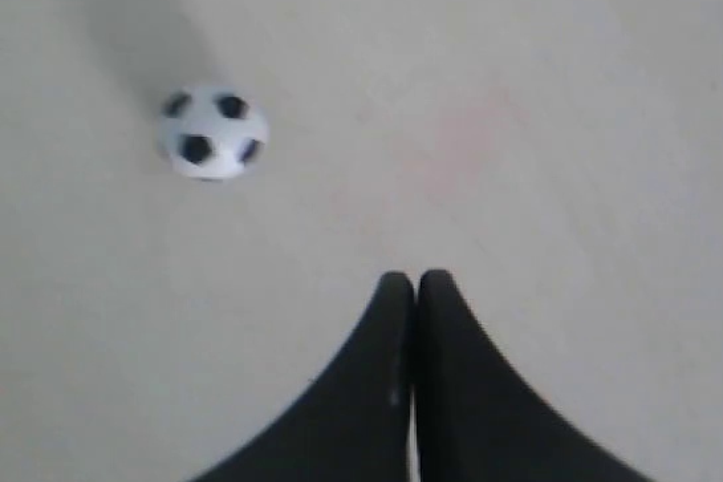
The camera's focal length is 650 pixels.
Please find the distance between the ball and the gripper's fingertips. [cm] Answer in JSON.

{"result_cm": 12.0}

